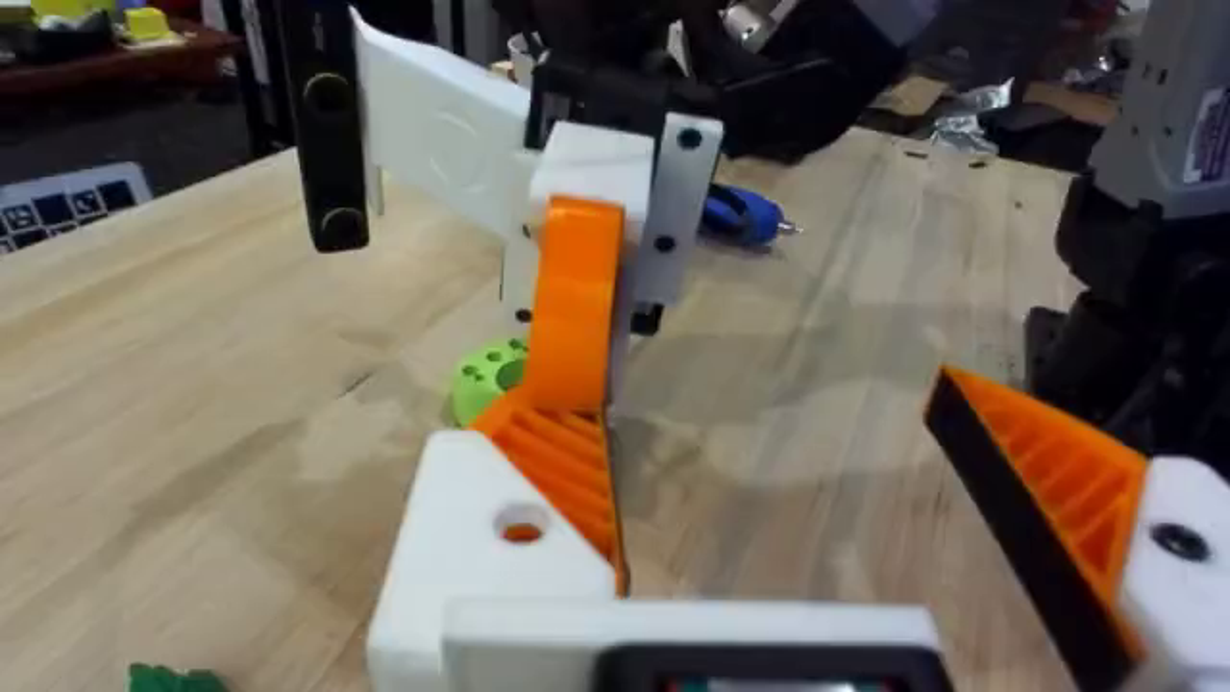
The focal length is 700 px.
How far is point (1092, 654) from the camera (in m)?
0.106
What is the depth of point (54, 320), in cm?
45.7
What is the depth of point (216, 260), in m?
0.532
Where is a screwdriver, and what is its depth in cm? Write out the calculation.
Position in the image: (742, 218)
Edge pixels: (739, 245), (756, 192)
Size in pixels = √((756 − 739)² + (245 − 192)²) = 56 px
Real size ≈ 4.6 cm
Depth = focal length × real size / size in pixels = 700 × 4.6 / 56 = 57.5 cm
